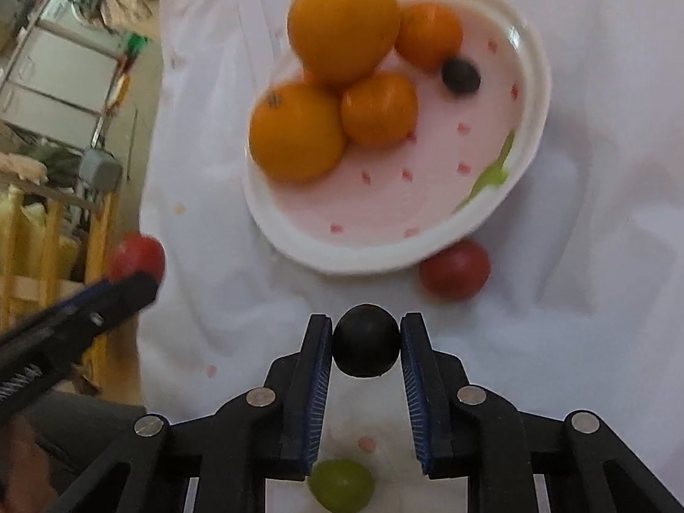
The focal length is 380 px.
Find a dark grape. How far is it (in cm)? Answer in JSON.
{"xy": [366, 341], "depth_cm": 11.6}
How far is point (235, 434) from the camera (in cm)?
6.4
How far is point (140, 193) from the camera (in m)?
1.433
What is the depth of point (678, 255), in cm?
11.9
